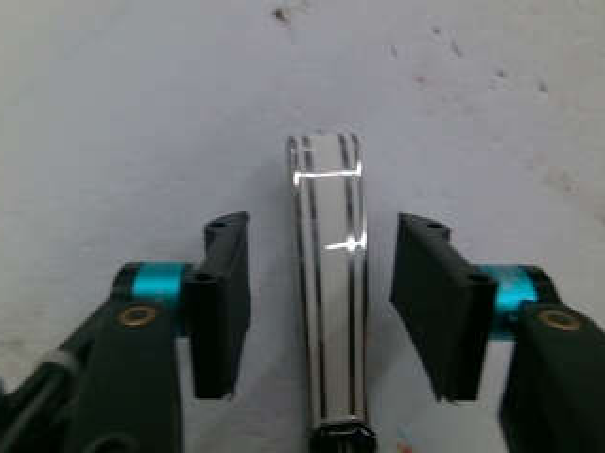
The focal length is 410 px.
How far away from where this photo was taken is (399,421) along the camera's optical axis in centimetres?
11.0

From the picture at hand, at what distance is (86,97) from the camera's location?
12.5cm

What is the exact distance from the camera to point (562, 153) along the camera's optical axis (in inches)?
5.19

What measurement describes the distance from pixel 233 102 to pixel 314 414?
0.305 ft

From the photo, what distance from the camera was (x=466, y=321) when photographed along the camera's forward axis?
71 mm

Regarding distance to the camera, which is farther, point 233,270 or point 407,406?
point 407,406

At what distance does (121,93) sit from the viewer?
0.13 m

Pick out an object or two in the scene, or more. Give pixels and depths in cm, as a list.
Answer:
- shiny chrome bar (331, 284): 10.4 cm

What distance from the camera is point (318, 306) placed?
103 mm

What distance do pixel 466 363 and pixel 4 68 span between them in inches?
6.04

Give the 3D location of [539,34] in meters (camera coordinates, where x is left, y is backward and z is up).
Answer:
(-0.081, -0.142, 0.065)

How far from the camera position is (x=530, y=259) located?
0.12 metres

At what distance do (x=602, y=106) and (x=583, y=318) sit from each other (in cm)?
10.1

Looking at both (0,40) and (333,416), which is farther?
(0,40)

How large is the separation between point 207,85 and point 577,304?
129mm

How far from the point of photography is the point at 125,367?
0.180ft

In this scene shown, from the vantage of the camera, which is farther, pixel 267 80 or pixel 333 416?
pixel 267 80

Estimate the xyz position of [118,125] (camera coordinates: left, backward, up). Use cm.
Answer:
(5.7, -12.4, 3.1)
